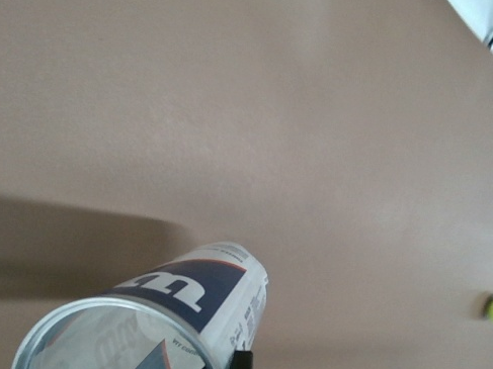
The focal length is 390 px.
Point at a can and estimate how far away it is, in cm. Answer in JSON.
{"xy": [136, 342], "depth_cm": 21.4}
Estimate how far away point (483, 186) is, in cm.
66.2
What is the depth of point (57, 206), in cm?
29.1
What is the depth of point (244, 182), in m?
0.381
